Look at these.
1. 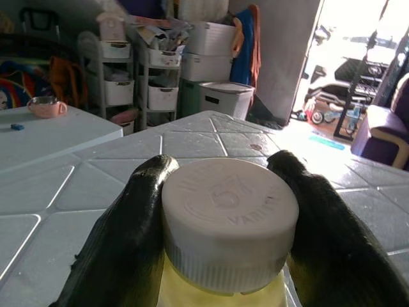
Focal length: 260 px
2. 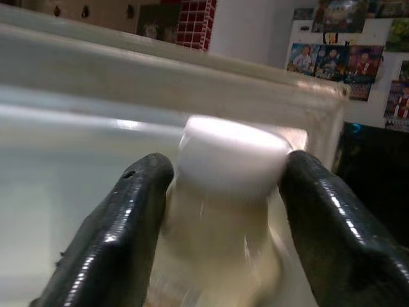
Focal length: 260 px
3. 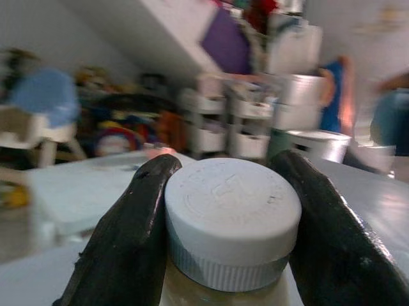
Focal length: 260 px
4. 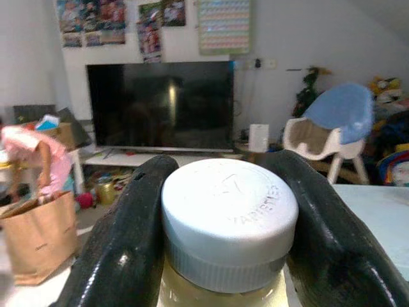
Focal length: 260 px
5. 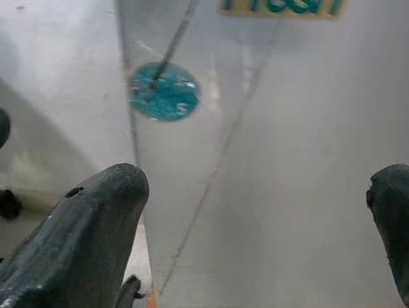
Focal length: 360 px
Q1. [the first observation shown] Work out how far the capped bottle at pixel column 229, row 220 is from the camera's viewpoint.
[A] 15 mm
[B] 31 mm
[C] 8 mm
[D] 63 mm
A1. D

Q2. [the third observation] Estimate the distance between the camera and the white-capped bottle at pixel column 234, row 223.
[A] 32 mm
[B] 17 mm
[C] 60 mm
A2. C

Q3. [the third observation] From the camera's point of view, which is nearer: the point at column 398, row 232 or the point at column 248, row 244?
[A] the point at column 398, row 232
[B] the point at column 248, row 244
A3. B

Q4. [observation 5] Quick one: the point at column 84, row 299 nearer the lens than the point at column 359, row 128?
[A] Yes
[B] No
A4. A

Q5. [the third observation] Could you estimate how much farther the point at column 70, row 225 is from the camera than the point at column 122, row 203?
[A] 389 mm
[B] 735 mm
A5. B

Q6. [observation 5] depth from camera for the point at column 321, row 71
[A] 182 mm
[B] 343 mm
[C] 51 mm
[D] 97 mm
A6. B

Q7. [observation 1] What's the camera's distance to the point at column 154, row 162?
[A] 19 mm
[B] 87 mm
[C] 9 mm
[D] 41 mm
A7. B

